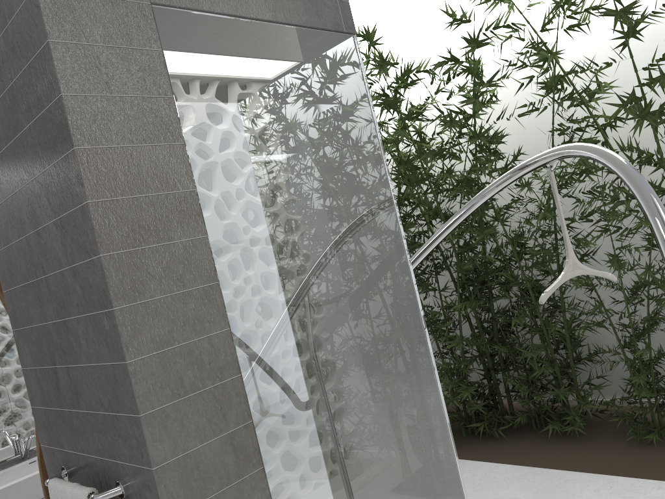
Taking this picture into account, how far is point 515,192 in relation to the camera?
16.4 feet

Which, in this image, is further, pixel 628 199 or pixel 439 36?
pixel 439 36

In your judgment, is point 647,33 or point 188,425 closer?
point 188,425

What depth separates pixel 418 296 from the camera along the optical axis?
2247 millimetres

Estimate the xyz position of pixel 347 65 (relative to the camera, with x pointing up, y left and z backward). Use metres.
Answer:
(0.70, -0.06, -2.18)

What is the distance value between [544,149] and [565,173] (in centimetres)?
73

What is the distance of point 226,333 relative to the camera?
5.26 ft

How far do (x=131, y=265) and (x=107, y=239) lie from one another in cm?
9

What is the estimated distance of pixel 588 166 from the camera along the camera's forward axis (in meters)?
3.56

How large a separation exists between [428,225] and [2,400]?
11.2 feet

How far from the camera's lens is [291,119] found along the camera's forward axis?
192cm

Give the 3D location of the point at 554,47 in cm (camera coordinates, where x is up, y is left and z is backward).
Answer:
(160, -176, -456)

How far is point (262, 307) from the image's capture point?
67.3 inches

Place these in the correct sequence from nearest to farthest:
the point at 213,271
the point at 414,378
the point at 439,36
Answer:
the point at 213,271
the point at 414,378
the point at 439,36

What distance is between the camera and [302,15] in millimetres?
2041

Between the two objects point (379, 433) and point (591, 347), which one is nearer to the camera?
point (379, 433)

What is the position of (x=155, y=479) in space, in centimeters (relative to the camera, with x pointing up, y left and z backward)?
(-56, 43, -140)

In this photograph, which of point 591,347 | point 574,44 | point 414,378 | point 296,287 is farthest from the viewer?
point 591,347

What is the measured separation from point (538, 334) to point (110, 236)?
442 cm

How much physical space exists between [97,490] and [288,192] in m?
1.01

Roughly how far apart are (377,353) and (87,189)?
1.11 meters

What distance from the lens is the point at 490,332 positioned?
4891 millimetres

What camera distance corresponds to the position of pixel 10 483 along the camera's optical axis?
2.85 meters
